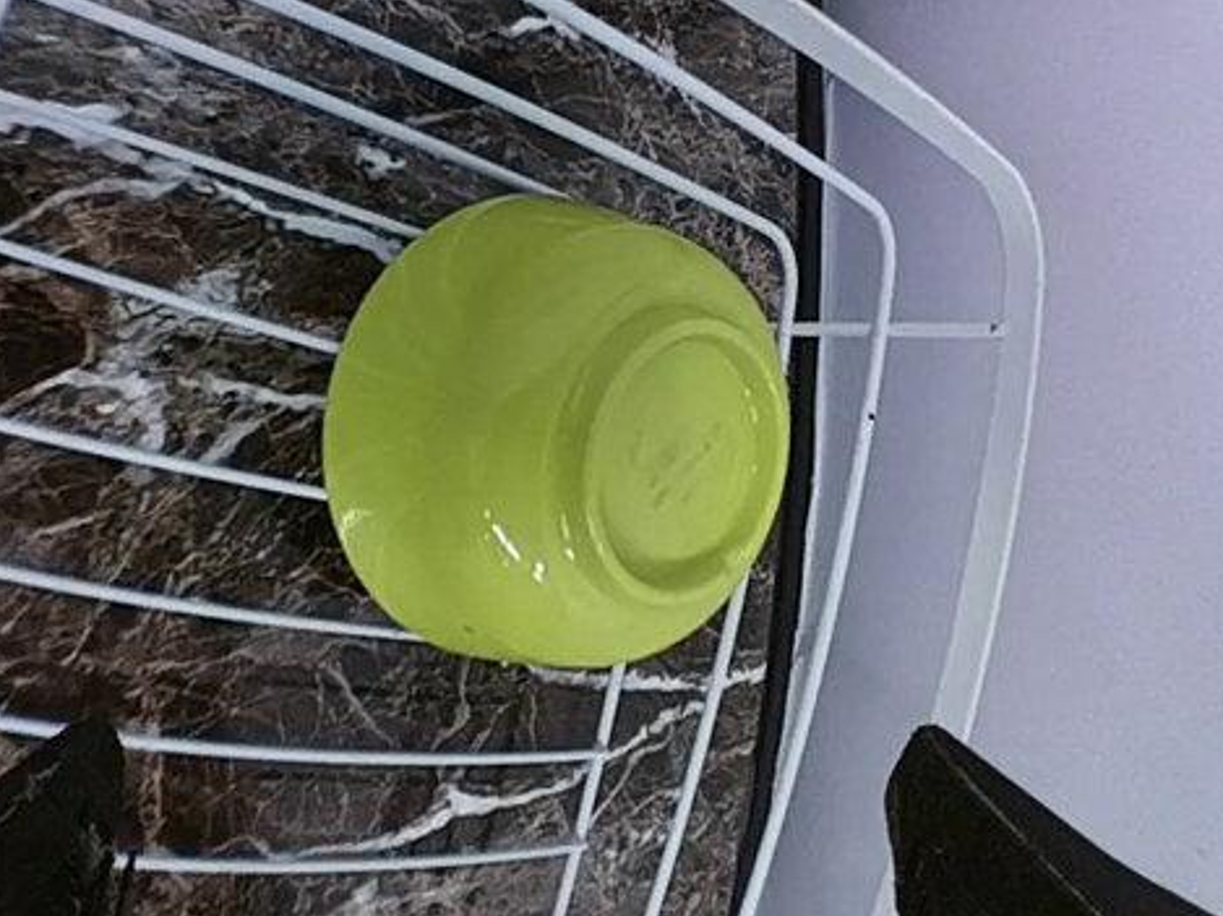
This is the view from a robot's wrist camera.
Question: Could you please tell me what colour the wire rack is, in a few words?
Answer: It is white.

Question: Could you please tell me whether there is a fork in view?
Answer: No, there is no fork in view.

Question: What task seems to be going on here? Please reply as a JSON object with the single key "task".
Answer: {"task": "picking up a bowl from a wire rack or placing it there"}

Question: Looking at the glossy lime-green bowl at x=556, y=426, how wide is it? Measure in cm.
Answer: approx. 9.9cm

